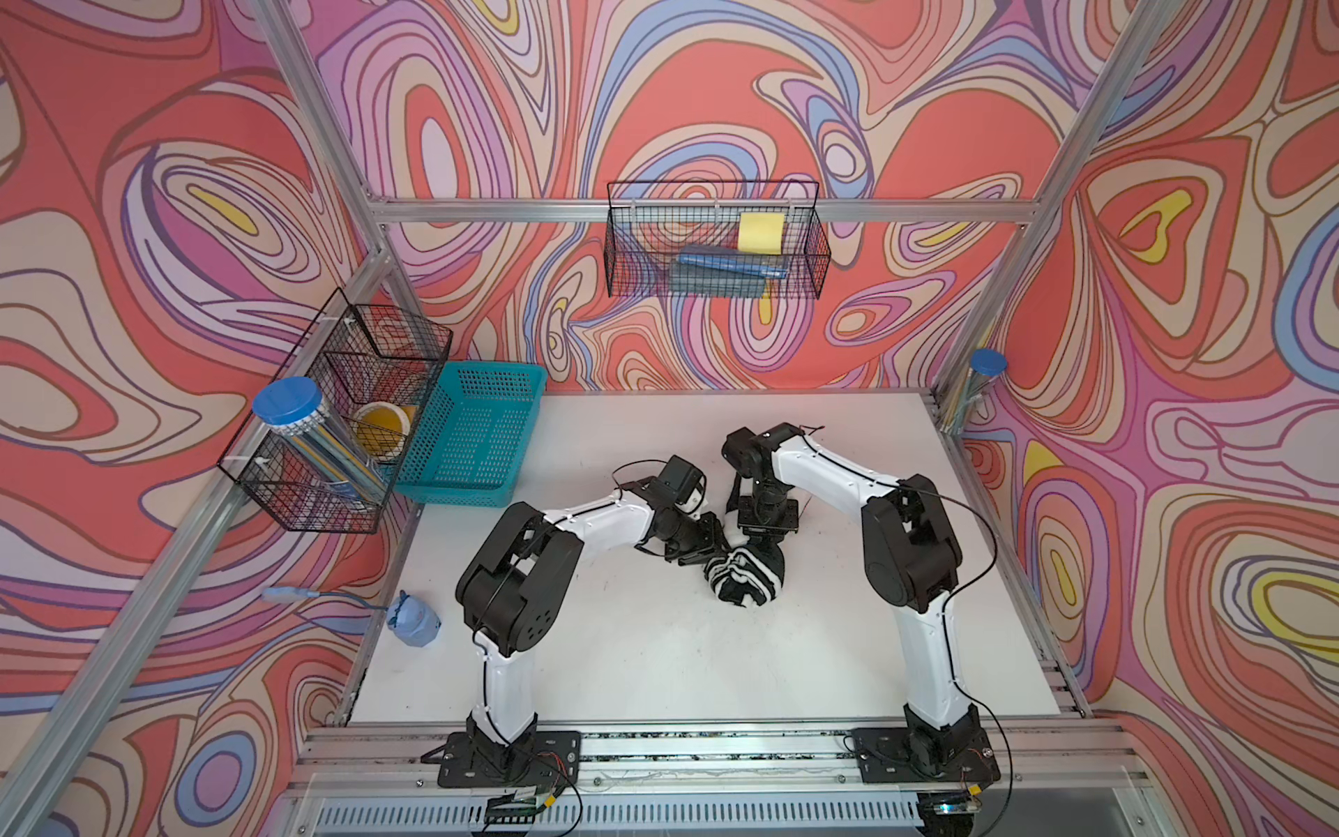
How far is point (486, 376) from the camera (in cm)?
115.8
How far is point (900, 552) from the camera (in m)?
0.557
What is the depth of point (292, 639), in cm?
75.2
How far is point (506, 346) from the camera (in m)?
1.159
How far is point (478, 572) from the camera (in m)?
0.525
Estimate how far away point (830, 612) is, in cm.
89.5
